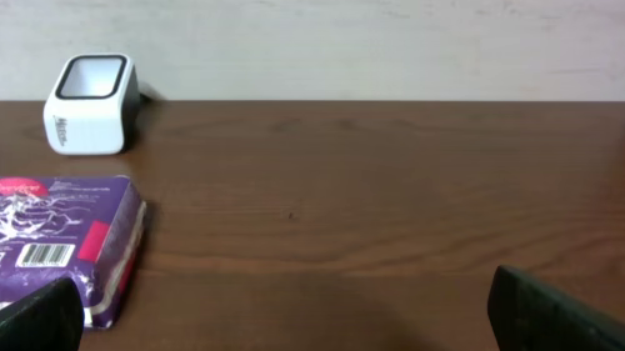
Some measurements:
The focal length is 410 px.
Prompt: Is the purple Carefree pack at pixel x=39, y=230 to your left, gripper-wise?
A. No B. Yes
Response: B. Yes

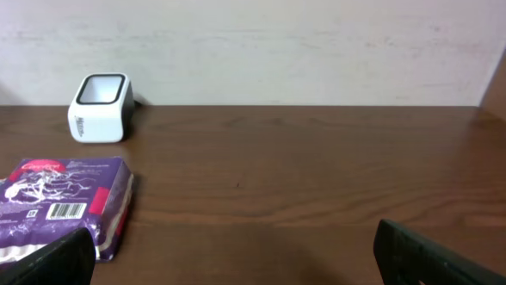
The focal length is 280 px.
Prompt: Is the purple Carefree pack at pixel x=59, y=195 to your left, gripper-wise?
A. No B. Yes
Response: B. Yes

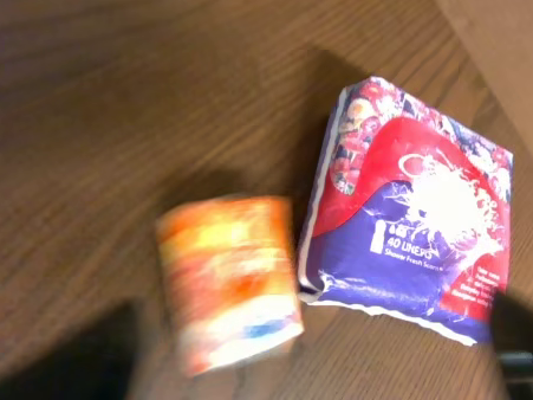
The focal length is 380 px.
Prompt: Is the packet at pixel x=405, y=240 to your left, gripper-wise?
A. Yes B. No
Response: B. No

